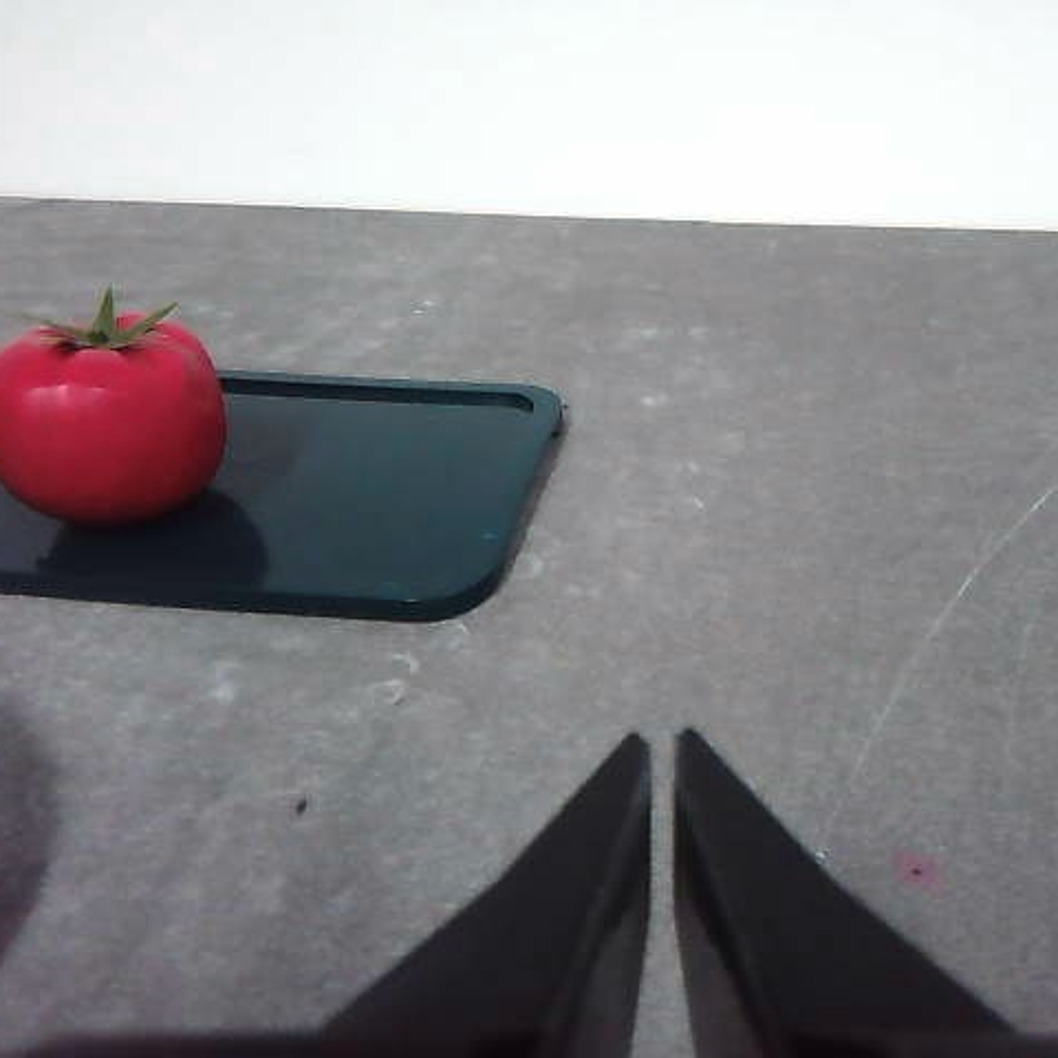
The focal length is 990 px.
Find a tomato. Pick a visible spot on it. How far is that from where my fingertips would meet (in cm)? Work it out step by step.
Where the fingertips would meet: at (664, 764), depth: about 12.3 cm
Tomato: at (102, 419), depth: about 32.8 cm
Ahead = object depth - fingertip depth = 32.8 - 12.3 = 20.5 cm
Right of the fingertips: about -18.3 cm
Down from the fingertips: about -6.4 cm
Distance = sqrt(ahead^2 + right^2 + down^2) = sqrt(20.5^2 + (-18.3)^2 + (-6.4)^2) = 28.2 cm
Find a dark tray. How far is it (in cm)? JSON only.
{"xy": [366, 497], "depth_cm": 38.2}
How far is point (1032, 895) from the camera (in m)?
0.237
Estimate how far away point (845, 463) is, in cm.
40.8
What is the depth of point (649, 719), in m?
0.286
